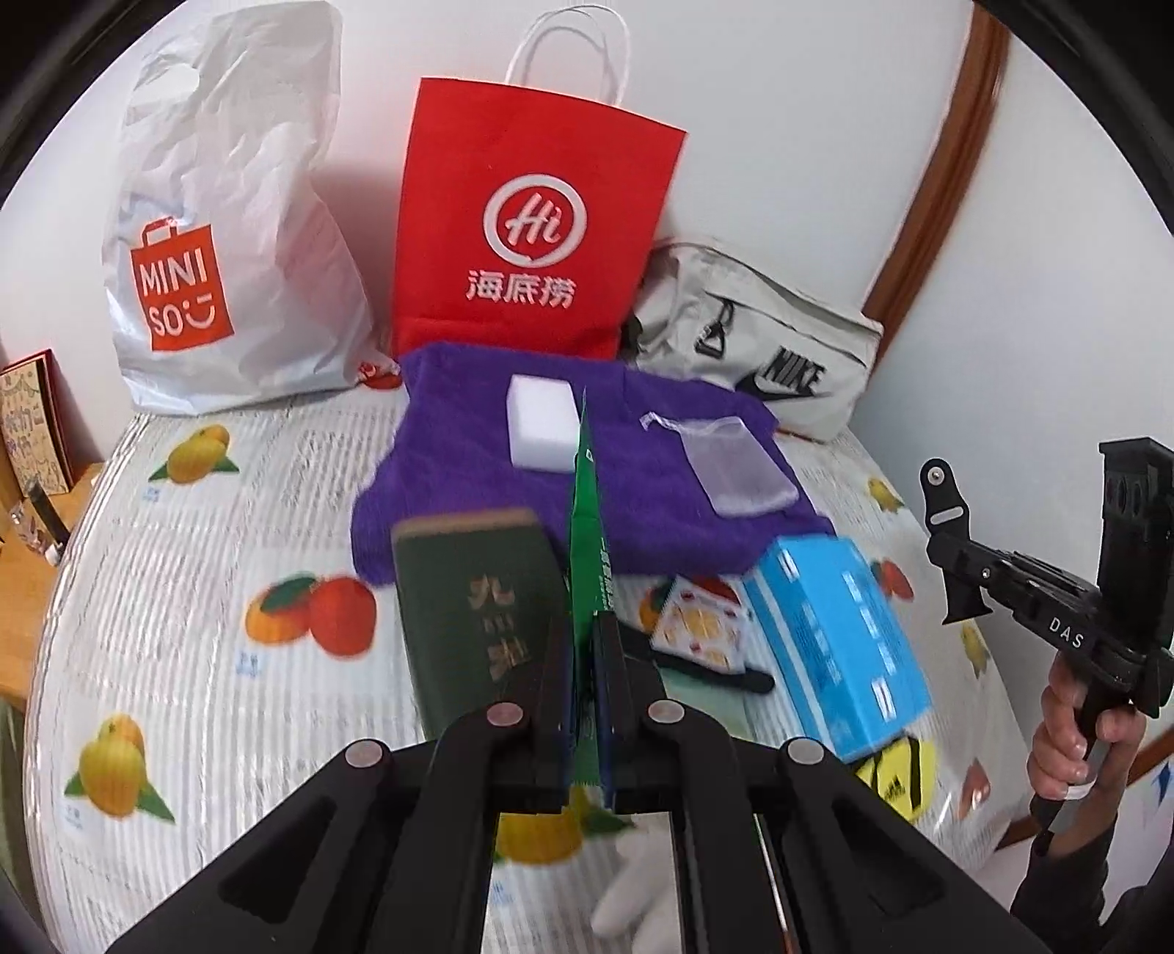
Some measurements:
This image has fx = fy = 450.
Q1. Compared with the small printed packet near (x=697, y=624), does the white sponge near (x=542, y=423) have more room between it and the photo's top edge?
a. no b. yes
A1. a. no

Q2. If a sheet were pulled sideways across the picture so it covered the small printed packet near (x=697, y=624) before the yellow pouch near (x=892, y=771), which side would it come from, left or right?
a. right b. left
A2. b. left

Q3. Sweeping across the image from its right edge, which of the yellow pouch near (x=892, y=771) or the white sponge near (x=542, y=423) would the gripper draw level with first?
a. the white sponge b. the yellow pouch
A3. b. the yellow pouch

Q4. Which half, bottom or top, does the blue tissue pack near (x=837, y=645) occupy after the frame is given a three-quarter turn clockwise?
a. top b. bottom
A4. a. top

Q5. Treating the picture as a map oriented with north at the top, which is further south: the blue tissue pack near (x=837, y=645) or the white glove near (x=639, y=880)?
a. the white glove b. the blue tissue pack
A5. a. the white glove

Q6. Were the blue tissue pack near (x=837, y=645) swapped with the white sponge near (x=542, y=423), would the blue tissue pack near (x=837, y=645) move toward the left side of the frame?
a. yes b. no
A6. a. yes

